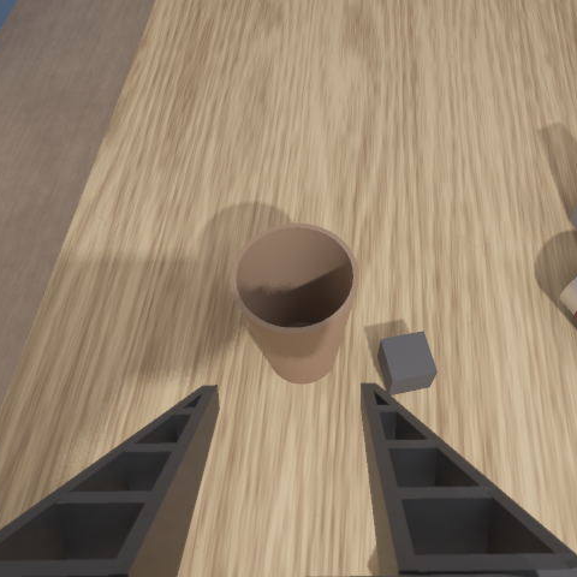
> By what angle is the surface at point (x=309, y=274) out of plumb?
~6 degrees.
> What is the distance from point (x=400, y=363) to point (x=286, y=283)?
~9 centimeters.
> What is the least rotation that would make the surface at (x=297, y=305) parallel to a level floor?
~84 degrees.
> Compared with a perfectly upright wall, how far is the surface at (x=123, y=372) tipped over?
~90 degrees.
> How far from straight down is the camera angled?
~30 degrees.
